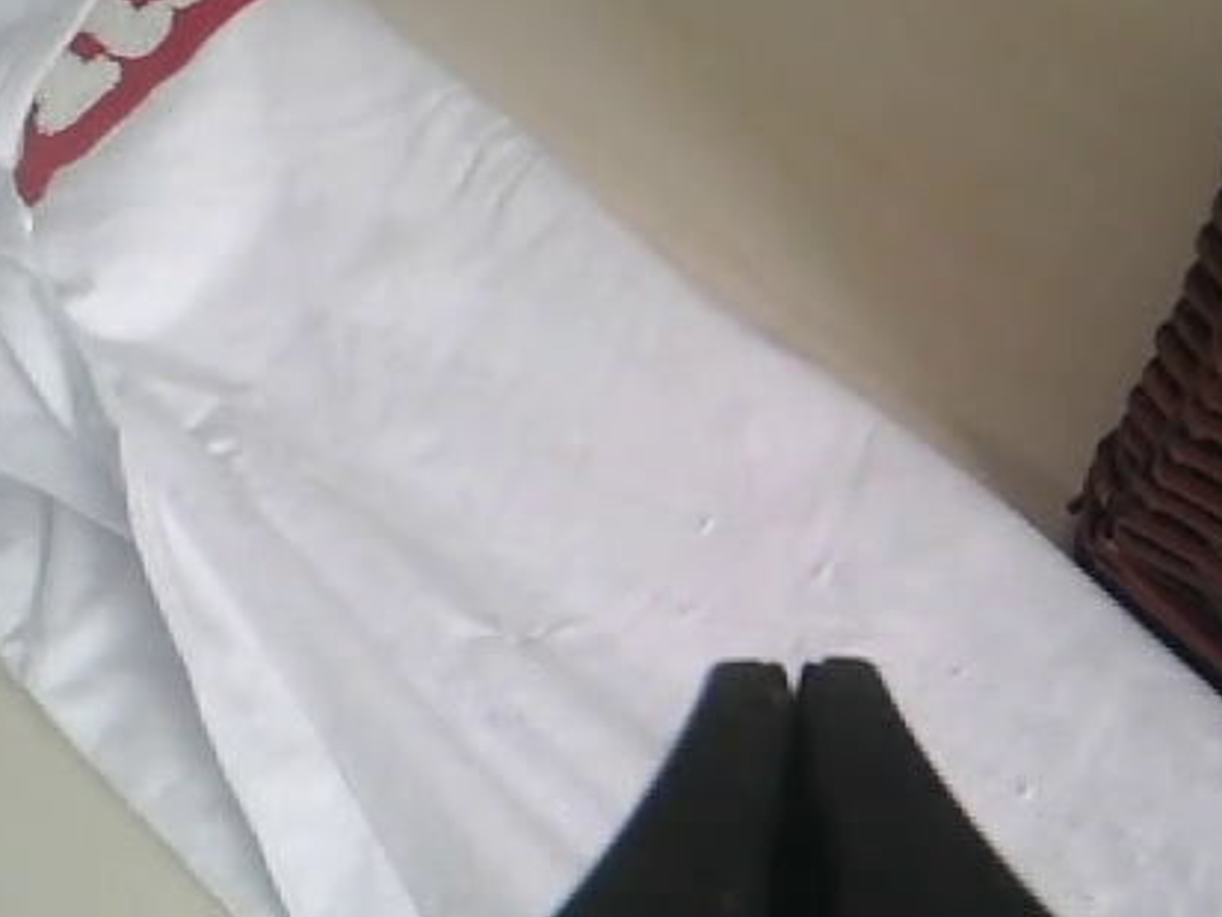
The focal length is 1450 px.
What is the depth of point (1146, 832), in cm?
35.5
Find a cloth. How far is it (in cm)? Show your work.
Position in the image: (356, 486)
Endpoints: (203, 877), (678, 279)
Size in pixels = sqrt((678 - 203)**2 + (877 - 279)**2) = 764 px
Physical size ~ 19.5 cm
Distance = focal length * physical size / size in pixels = 1450 * 19.5 / 764 = 37.0 cm
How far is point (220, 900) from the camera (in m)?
0.351
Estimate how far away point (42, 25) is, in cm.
43.6
